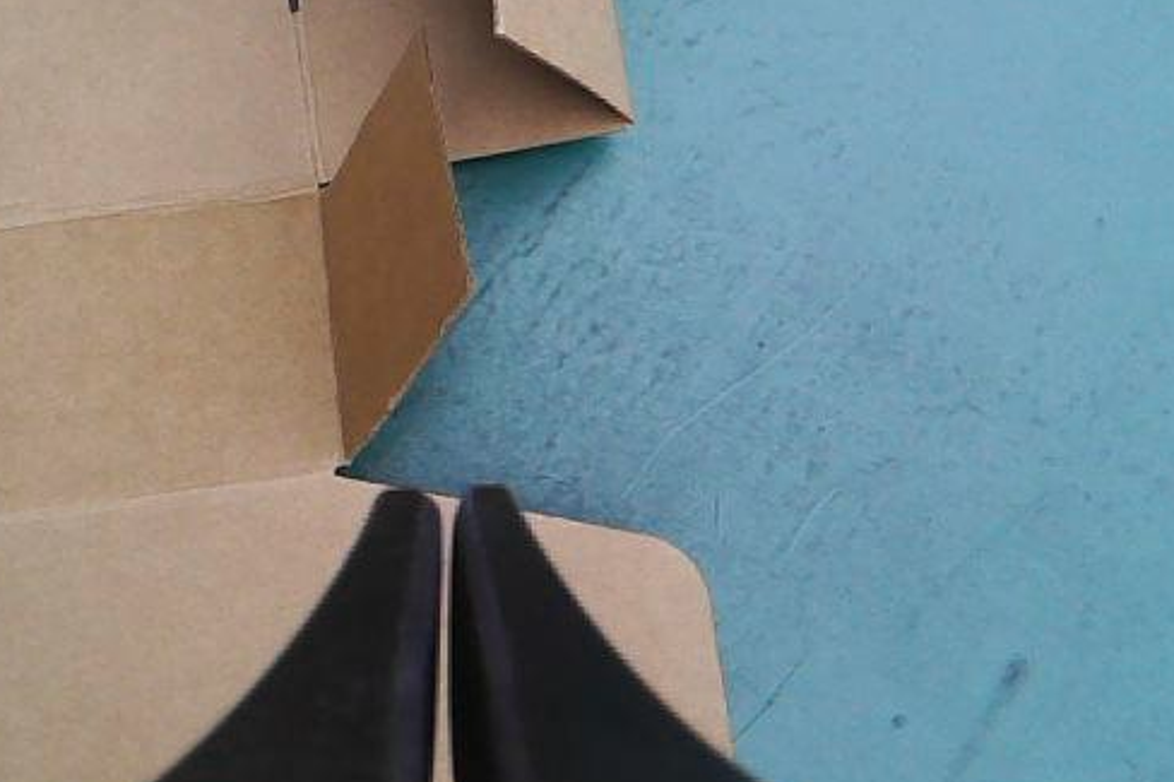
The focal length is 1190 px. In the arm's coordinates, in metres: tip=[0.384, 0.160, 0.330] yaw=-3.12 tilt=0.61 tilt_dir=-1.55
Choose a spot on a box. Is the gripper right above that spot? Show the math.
Box: pixel (61, 251)
Going straight down, the gripper lands at: (425, 568)
Offset right in the image ≈ -0.117 m
Offset up in the image ≈ 0.097 m
Image right, in the arm's axes = (cos(yaw), sin(yaw)) = (cos(-3.12), sin(-3.12)) = (-1.000, -0.022)
Image up, in the arm's axes = (-sin(yaw), cos(yaw)) = (0.022, -1.000)
Move = offset right × image right + offset up × image up = -0.117 × (-1.000, -0.022) + 0.097 × (0.022, -1.000) = (0.119, -0.094) m
Goal = tip + move = (0.384, 0.160) + (0.119, -0.094) = (0.503, 0.066) m
Length of the move = √(0.119² + (-0.094)²) = 0.152 m
Lined up (within 0.02 m)? 0.152 ≥ 0.02, so no
